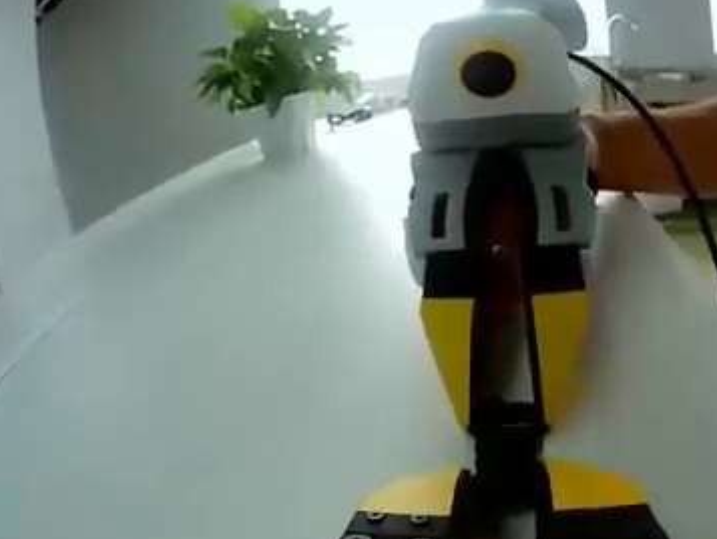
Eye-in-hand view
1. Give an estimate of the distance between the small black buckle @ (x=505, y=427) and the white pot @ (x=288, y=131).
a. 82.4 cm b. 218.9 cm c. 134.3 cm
a
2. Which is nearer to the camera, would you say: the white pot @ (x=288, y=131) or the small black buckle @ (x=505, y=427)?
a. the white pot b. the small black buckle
b
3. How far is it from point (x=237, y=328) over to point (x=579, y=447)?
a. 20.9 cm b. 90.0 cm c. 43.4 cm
a
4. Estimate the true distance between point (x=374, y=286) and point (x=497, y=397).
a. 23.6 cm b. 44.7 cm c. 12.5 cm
c
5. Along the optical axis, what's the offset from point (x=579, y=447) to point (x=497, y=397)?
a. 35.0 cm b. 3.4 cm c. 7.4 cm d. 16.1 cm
b
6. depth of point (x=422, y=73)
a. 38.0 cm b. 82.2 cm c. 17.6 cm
c
